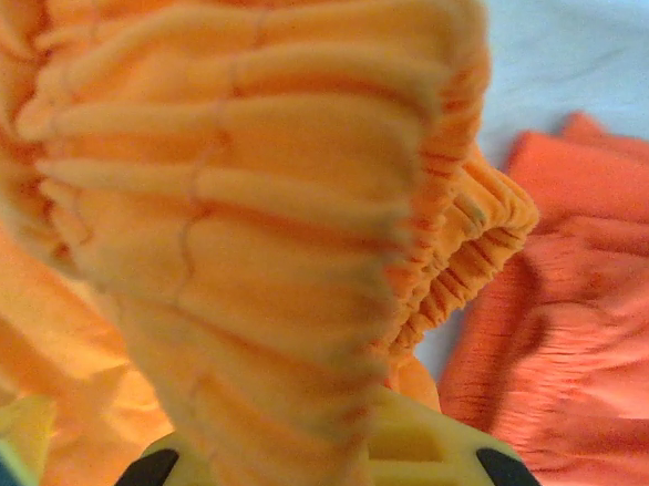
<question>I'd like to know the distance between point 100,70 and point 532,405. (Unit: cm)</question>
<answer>Between point 100,70 and point 532,405, the distance is 29 centimeters.</answer>
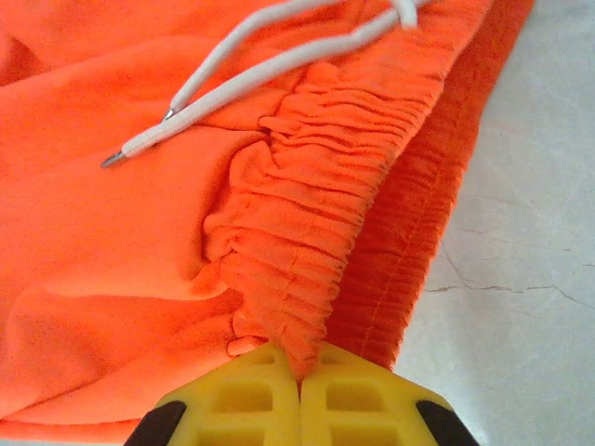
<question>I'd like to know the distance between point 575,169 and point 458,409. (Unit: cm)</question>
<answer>Between point 575,169 and point 458,409, the distance is 12 centimeters.</answer>
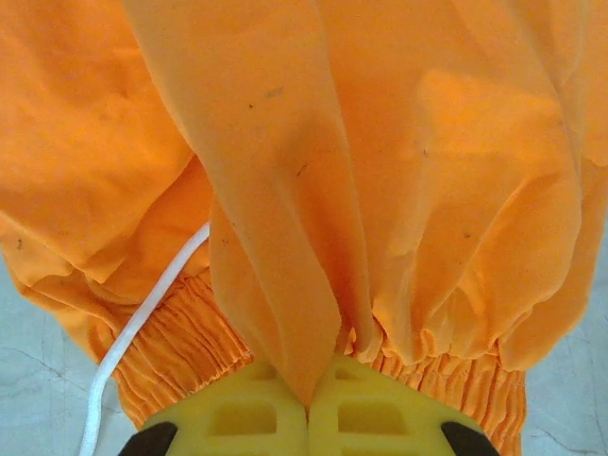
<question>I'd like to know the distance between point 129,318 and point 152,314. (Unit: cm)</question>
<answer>Between point 129,318 and point 152,314, the distance is 1 centimeter.</answer>
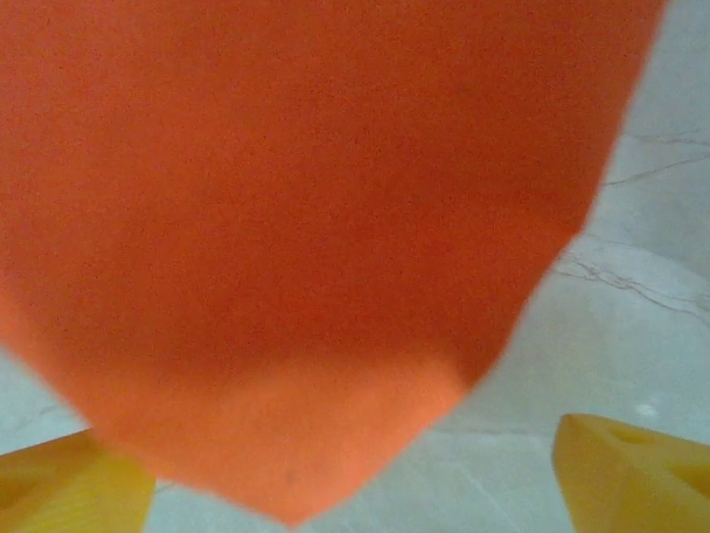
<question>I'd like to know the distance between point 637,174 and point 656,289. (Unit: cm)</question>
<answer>Between point 637,174 and point 656,289, the distance is 3 centimeters.</answer>
